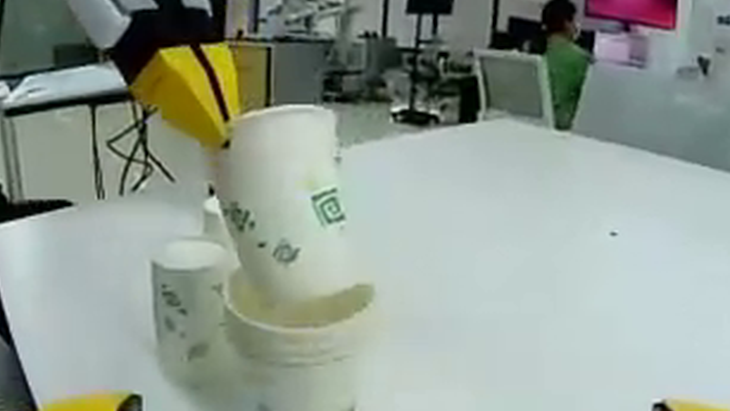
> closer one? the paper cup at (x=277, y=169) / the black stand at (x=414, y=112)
paper cup
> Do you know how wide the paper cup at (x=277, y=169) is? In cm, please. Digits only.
5.2
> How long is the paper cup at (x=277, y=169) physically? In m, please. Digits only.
0.086
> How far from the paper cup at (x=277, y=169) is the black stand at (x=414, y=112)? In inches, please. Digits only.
187.0
